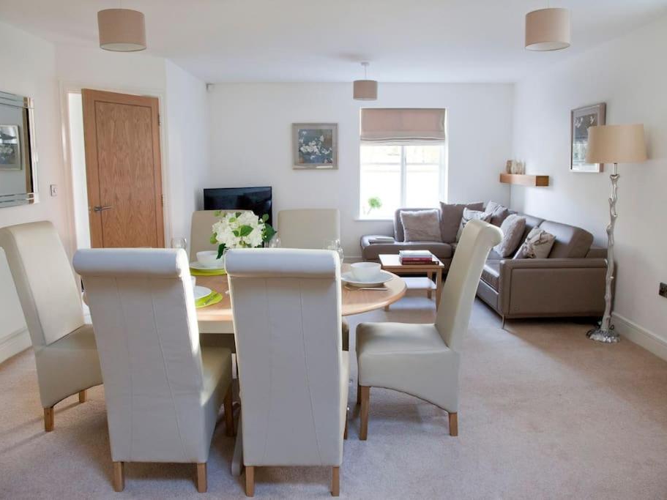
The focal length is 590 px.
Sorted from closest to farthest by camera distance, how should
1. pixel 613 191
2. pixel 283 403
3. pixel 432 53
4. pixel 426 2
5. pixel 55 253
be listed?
1. pixel 283 403
2. pixel 55 253
3. pixel 426 2
4. pixel 613 191
5. pixel 432 53

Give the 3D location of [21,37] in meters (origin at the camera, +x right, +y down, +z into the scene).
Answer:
(-2.35, -1.60, 4.39)

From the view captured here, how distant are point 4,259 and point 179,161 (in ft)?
7.17

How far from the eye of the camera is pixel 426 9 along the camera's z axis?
3881 millimetres

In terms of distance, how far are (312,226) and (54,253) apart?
1739 mm

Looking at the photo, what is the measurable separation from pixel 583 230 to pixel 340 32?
8.23 feet

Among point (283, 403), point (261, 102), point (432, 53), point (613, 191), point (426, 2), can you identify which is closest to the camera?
point (283, 403)

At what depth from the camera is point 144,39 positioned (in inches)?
132

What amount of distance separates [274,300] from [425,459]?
1155 millimetres

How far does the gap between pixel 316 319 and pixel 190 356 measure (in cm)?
50

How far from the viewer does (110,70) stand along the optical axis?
5235 mm

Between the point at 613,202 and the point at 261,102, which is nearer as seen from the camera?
the point at 613,202

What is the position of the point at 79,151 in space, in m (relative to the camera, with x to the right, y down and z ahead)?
(-2.80, -1.09, 6.43)

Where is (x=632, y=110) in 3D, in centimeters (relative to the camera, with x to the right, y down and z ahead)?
(226, -105, 447)

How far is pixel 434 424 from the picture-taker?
300cm

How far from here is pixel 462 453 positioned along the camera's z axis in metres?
2.70

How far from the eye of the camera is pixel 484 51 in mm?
5287

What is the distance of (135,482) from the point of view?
2452 millimetres

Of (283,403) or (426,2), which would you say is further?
(426,2)

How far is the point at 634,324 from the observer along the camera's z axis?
4.45 meters

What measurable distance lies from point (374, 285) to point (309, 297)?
94 centimetres

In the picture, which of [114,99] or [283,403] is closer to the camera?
[283,403]

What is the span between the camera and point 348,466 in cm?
258
